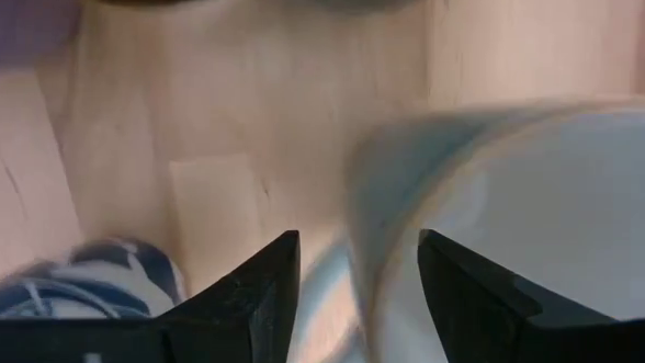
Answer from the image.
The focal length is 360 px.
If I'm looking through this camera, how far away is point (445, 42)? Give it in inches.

6.8 in

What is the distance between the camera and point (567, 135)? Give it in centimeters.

17.9 cm

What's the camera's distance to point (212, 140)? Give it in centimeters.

17.4 cm

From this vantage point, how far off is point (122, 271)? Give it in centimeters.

15.1 cm

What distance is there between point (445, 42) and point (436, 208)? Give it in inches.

3.3 in

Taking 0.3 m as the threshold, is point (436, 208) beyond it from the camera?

no

